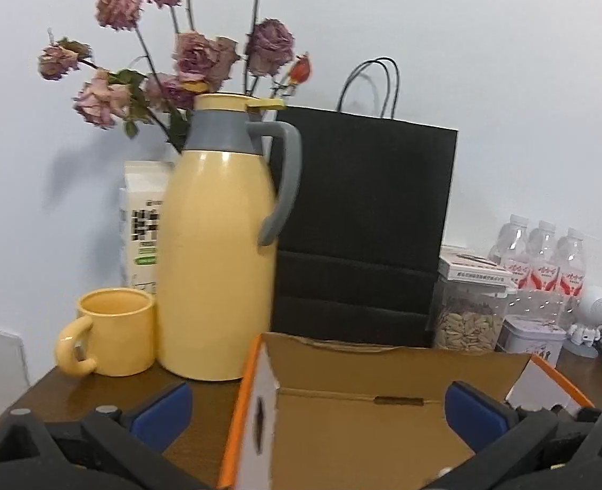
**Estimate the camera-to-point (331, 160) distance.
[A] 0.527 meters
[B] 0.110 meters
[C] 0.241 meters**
A

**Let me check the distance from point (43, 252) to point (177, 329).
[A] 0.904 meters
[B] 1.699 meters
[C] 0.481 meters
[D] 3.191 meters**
C

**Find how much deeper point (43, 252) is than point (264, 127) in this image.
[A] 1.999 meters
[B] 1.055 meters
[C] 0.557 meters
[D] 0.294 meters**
D

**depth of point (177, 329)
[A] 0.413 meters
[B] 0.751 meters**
A

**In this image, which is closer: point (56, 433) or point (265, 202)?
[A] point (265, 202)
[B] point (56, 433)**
B

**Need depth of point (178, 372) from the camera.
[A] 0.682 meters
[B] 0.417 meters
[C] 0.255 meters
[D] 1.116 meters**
B

